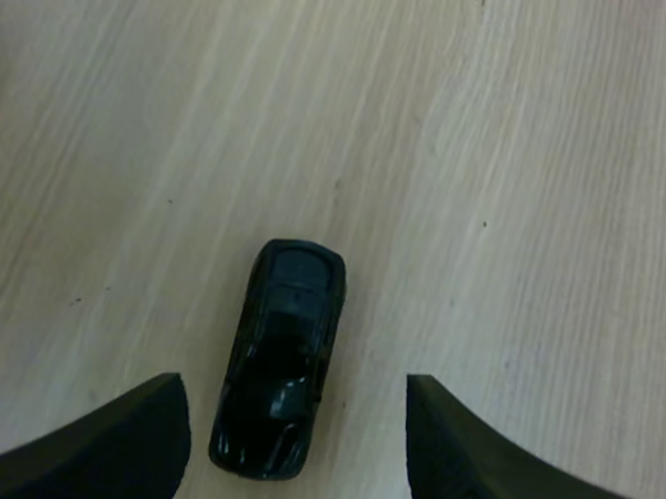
[request] Tell me how far into the scene point x=158, y=494 sits, measured from the camera. (Unit: centimeters)
[reply] That's 10.8 cm.
[request] Range to point x=565, y=285, in centimeters?
[reply] It's about 16.9 cm away.
[request] is the little black car at x=277, y=359 nearer to camera compared to point x=581, y=351
[reply] Yes
[request] Find the distance between point x=389, y=391 and the camera. (Unit: centimeters)
[reply] Point x=389, y=391 sits about 15.4 cm away.
[request] Please report the distance between the lens and point x=250, y=269. (Unit: centimeters)
[reply] Depth: 15.6 cm.
[request] Give the depth of point x=540, y=323 relative to the camera. (Unit: centimeters)
[reply] Estimated at 16.5 cm.
[request] Calculate the distance from the little black car at x=277, y=359 to point x=540, y=323. (Unit: centimeters)
[reply] Around 9.2 cm, point to point.
